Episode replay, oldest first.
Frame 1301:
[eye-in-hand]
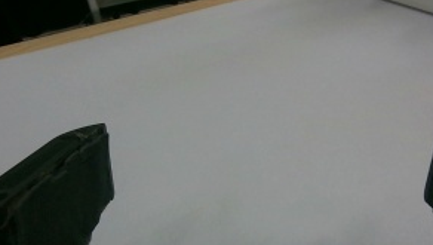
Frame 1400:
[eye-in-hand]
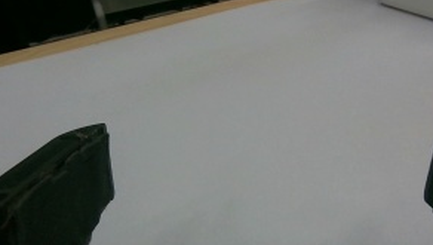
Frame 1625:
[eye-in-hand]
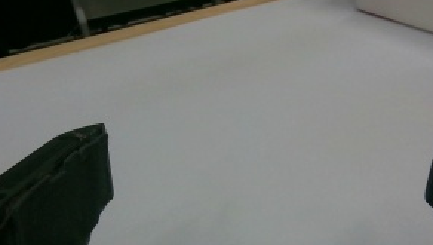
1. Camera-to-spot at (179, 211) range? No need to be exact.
20 cm
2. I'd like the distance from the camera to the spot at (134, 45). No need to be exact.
42 cm
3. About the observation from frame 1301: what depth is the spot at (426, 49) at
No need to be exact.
32 cm
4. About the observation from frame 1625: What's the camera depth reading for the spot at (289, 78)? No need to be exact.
32 cm
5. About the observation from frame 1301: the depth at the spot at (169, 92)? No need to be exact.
29 cm
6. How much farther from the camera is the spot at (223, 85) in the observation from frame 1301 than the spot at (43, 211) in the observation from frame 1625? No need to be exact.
23 cm
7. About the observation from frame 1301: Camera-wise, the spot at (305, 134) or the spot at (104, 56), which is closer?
The spot at (305, 134)
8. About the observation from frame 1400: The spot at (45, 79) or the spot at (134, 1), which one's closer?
The spot at (45, 79)
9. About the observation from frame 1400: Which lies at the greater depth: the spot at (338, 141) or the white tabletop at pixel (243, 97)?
The white tabletop at pixel (243, 97)
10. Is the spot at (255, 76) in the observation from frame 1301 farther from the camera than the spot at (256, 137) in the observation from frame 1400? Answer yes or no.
Yes
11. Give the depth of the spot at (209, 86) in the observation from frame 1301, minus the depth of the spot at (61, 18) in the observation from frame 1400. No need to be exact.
-135 cm
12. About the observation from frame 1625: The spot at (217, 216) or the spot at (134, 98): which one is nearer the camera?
The spot at (217, 216)
